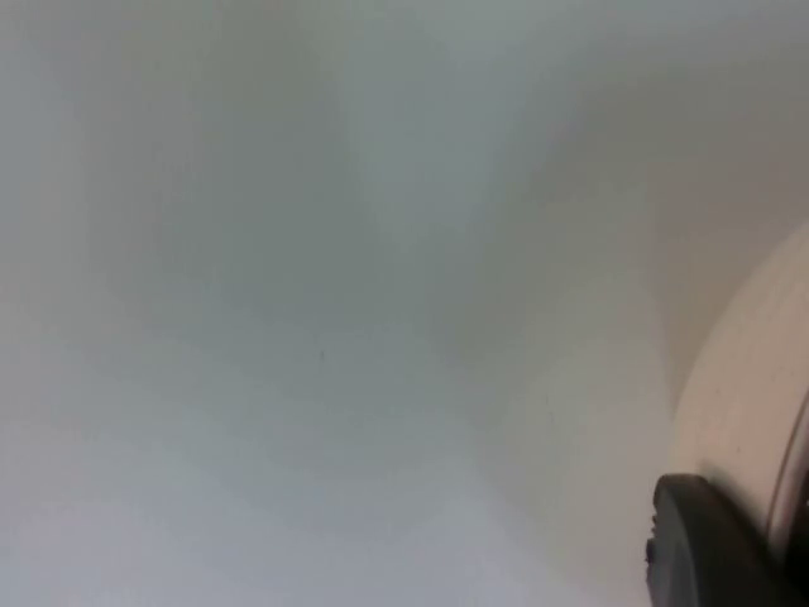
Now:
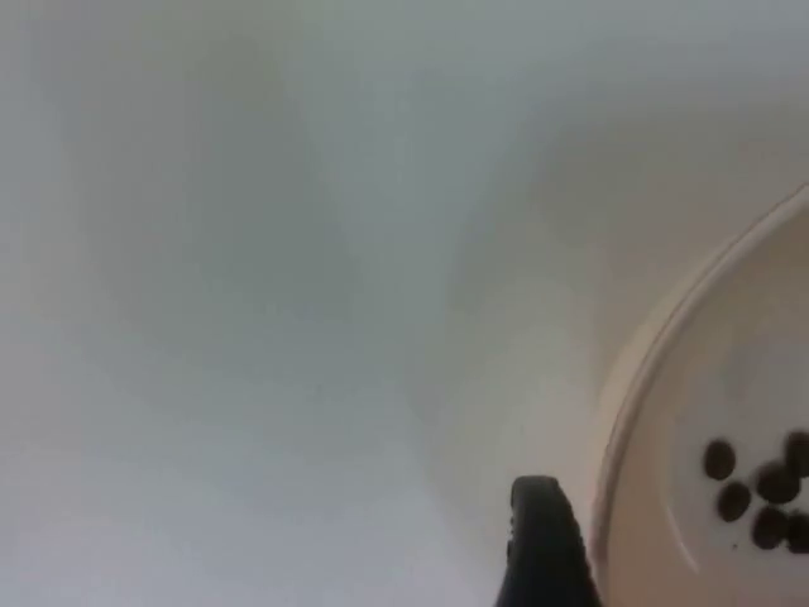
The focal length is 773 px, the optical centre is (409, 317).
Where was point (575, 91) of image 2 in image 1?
[610, 28]
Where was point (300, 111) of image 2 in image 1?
[298, 52]
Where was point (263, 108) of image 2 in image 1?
[256, 48]
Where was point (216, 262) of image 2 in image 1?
[206, 223]
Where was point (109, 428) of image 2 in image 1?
[91, 406]
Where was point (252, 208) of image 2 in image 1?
[245, 162]
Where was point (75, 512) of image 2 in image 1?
[56, 498]
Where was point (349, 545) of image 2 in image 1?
[356, 533]
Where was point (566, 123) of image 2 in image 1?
[599, 64]
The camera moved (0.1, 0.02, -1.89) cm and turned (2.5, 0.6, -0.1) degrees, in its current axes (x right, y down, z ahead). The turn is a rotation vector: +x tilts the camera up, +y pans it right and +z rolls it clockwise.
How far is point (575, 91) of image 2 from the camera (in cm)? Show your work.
Match in image 1: (610, 28)
Lens distortion: small
Corrected for the turn = (610, 28) rotated by (-2.5, -0.6, 0.1) degrees = (599, 67)
Shift in x = 599 - 575 = 24 px
Pixels from centre = 599 - 409 = 190 px
Depth = (focal length * move right - pixels from centre * move ahead) / shift = (773 * 0.1 - 190 * (-1.89)) / 24 = (77.3 - (-359.1)) / 24 = 436.4 / 24 = 18.2 cm
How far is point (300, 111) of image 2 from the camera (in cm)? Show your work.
Match in image 1: (298, 52)
Lens distortion: small
Corrected for the turn = (298, 52) rotated by (-2.5, -0.6, 0.1) degrees = (292, 89)
Shift in y = 89 - 111 = -22 px
Pixels from centre = 89 - 317 = -228 px
Depth = (focal length * move down - pixels from centre * move ahead) / shift = (773 * 0.02 - (-228) * (-1.89)) / (-22) = (15.46 - 430.92) / (-22) = -415.46 / (-22) = 18.9 cm
